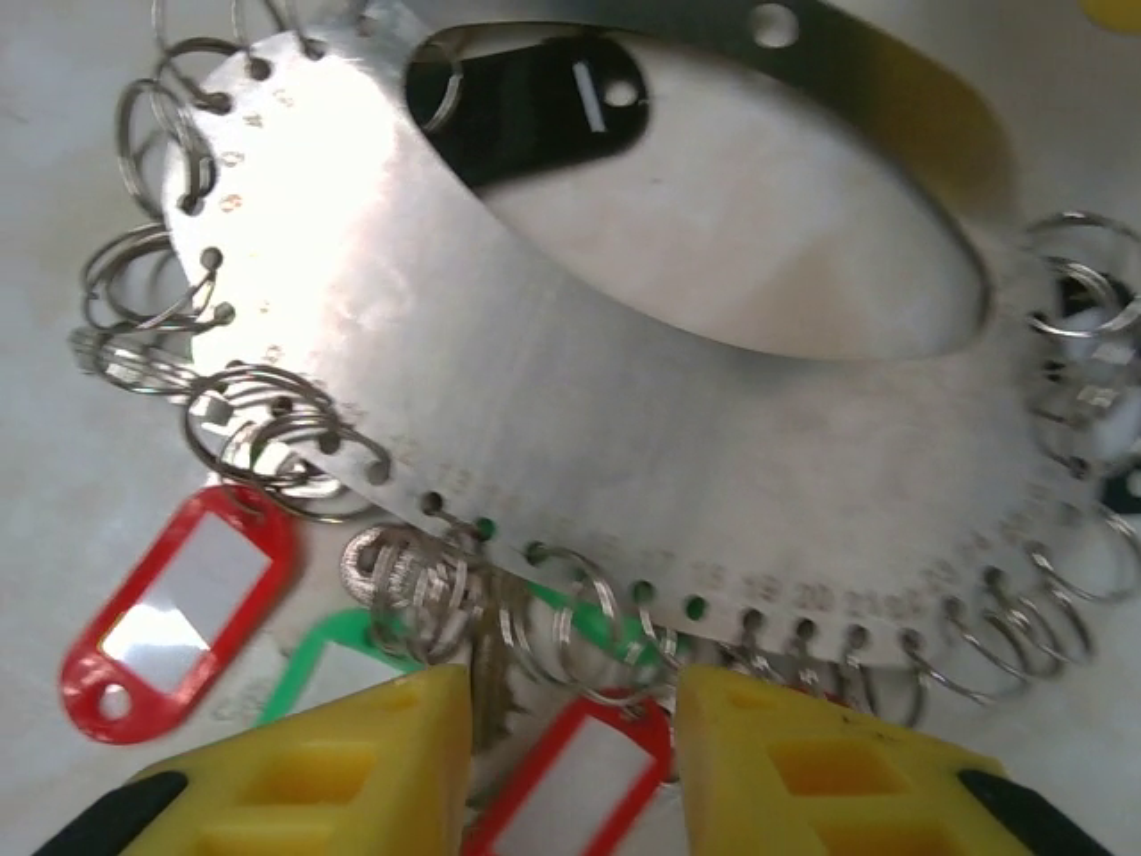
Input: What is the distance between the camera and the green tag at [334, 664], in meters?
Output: 0.121 meters
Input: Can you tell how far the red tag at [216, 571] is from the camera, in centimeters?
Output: 12.0 centimeters
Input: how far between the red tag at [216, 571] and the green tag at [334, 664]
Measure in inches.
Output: 1.0 inches
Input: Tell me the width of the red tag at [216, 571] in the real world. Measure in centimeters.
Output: 2.2 centimeters
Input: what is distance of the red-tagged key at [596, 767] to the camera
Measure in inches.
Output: 4.9 inches
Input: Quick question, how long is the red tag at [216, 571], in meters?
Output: 0.048 meters
